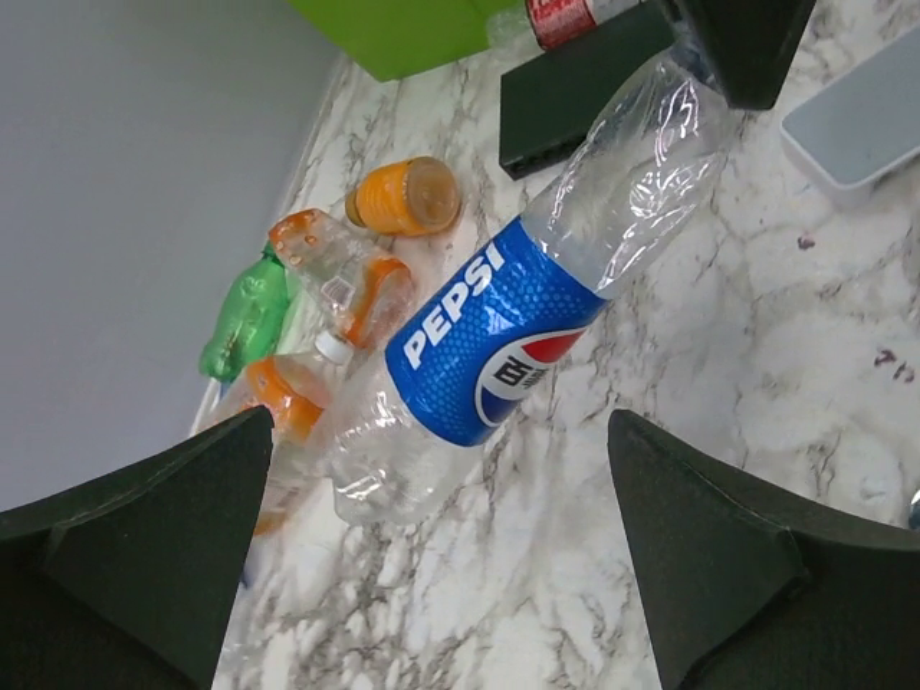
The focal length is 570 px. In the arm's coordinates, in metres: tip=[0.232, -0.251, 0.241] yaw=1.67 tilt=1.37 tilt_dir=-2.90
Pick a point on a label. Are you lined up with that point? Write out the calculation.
Label: at (467, 358)
Spot straight below the gripper: (694, 526)
Error right in the picture ≈ -0.011 m
Error up in the picture ≈ 0.033 m
Picture right, in the arm's axes = (cos(yaw), sin(yaw)) = (cos(1.67), sin(1.67)) = (-0.099, 0.995)
Picture up, in the arm's axes = (-sin(yaw), cos(yaw)) = (-0.995, -0.099)
Move = error right × picture right + error up × picture up = -0.011 × (-0.099, 0.995) + 0.033 × (-0.995, -0.099) = (-0.032, -0.014) m
Goal = tip + move = (0.232, -0.251) + (-0.032, -0.014) = (0.200, -0.265) m
Distance to move = √((-0.032)² + (-0.014)²) = 0.035 m
Lined up (within 0.02 m)? 0.035 ≥ 0.02, so no
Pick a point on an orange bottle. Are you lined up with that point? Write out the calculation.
Orange bottle: at (410, 197)
Spot straight below the gripper: (694, 526)
Error right in the picture ≈ -0.161 m
Error up in the picture ≈ 0.269 m
Picture right, in the arm's axes = (cos(yaw), sin(yaw)) = (cos(1.67), sin(1.67)) = (-0.099, 0.995)
Picture up, in the arm's axes = (-sin(yaw), cos(yaw)) = (-0.995, -0.099)
Move = error right × picture right + error up × picture up = -0.161 × (-0.099, 0.995) + 0.269 × (-0.995, -0.099) = (-0.252, -0.187) m
Goal = tip + move = (0.232, -0.251) + (-0.252, -0.187) = (-0.020, -0.438) m
Distance to move = √((-0.252)² + (-0.187)²) = 0.314 m
Lined up (within 0.02 m)? 0.314 ≥ 0.02, so no
